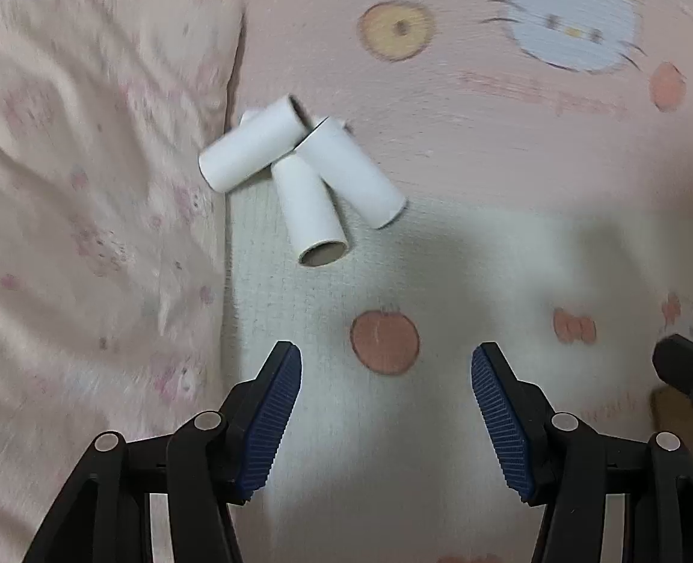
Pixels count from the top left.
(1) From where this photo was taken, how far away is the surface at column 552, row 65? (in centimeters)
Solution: 30.9 centimeters
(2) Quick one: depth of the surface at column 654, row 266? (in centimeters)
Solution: 37.7 centimeters
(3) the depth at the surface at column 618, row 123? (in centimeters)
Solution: 34.8 centimeters
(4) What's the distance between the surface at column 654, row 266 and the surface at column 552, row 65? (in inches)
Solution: 12.0 inches
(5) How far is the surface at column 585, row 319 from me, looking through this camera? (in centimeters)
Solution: 33.3 centimeters
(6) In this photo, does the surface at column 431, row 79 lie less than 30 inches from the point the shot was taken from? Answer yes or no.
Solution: yes
